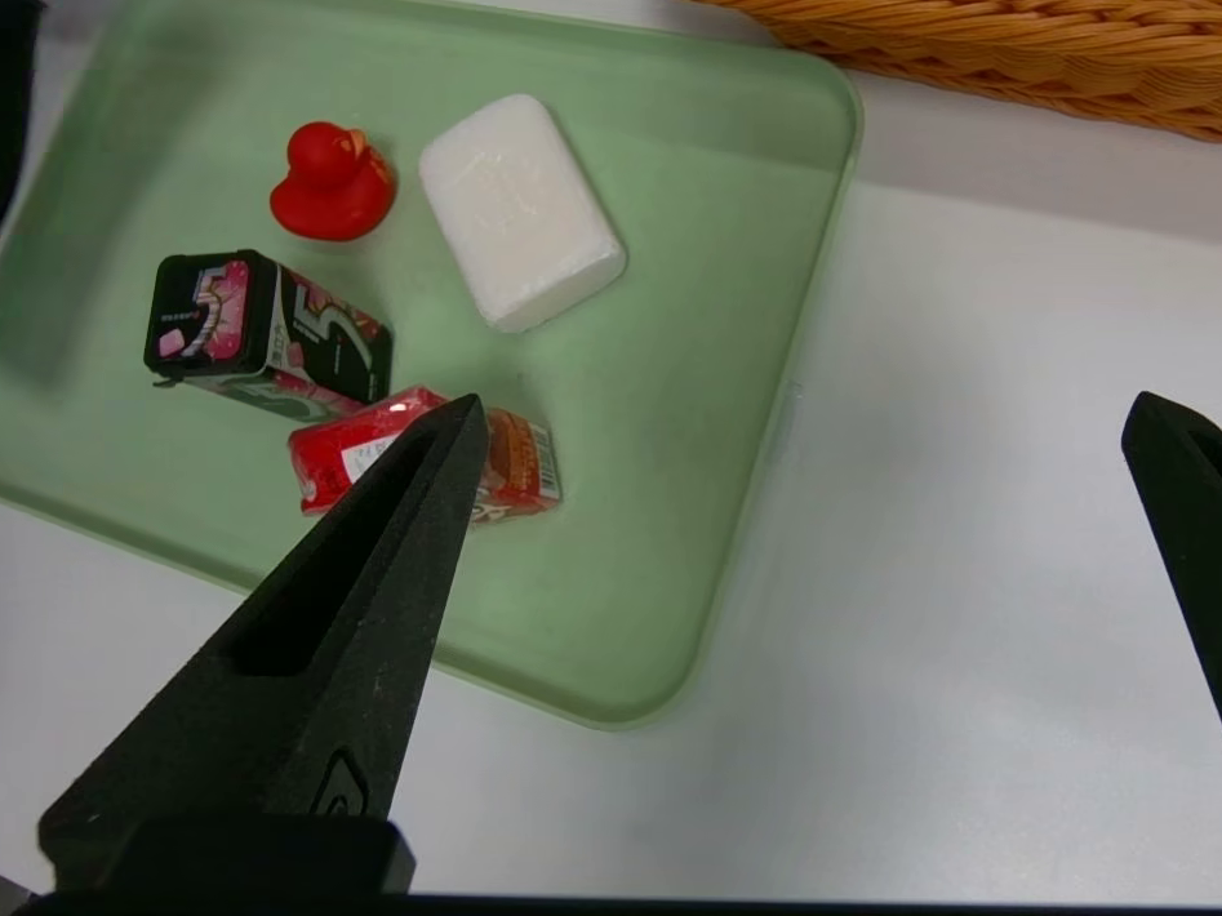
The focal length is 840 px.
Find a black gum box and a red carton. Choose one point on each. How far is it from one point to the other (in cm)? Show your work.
Black gum box: pixel (267, 333), depth ≈ 27.8 cm
Red carton: pixel (519, 461), depth ≈ 28.9 cm
Offset across the image ≈ 9.2 cm
Depth offset = 28.9 - 27.8 = 1.1 cm
Straight-line distance = √(offset across the image² + depth offset²) = √(9.2² + 1.1²) = 9.3 cm
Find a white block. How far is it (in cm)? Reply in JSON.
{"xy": [521, 209], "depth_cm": 32.2}
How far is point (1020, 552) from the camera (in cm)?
29.0
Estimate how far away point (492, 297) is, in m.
0.32
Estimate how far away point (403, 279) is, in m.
0.36
